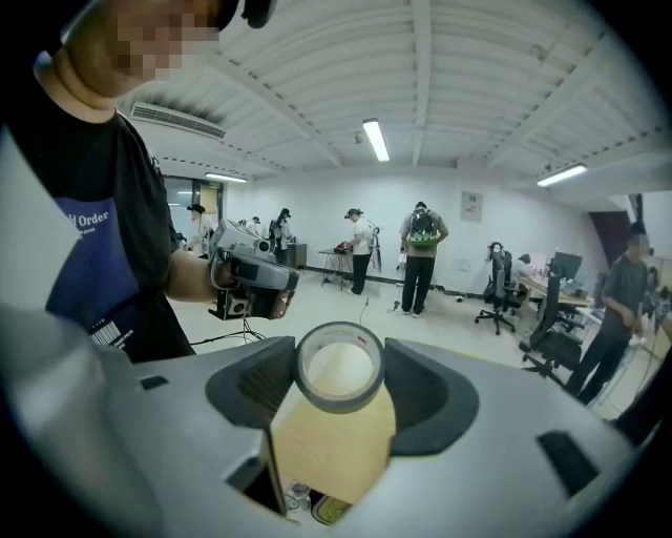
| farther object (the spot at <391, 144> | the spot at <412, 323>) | spot at <391, 144> |
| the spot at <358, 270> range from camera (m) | 2.8 |
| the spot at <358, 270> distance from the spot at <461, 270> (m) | 2.2 |
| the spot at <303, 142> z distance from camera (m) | 2.8 |
